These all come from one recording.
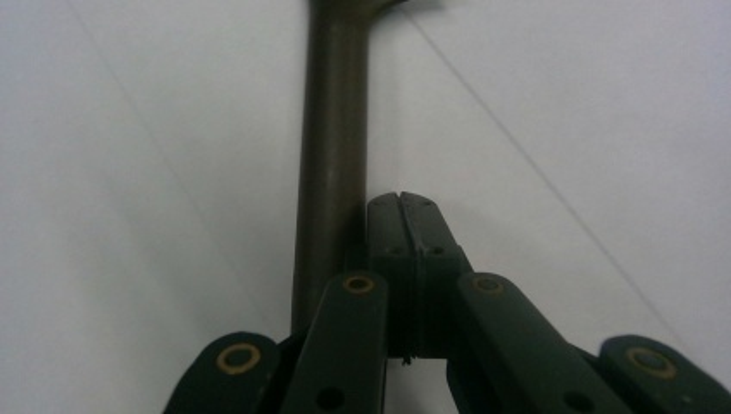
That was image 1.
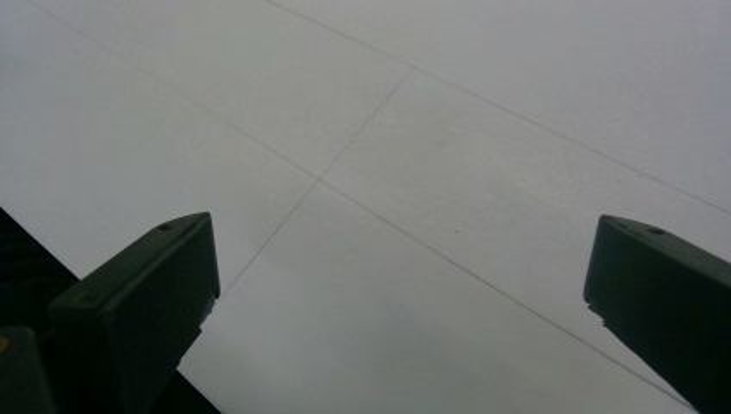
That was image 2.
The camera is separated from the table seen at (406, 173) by 19.8cm.
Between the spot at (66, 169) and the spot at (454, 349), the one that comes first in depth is the spot at (454, 349).
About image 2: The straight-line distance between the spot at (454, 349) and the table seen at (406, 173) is 8.9cm.
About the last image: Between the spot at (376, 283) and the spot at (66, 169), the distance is 18.8cm.
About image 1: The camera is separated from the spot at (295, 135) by 12.0cm.
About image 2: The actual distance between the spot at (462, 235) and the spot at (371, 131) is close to 7.6cm.
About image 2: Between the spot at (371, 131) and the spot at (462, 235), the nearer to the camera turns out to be the spot at (462, 235).
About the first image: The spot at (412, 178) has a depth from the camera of 11.5cm.
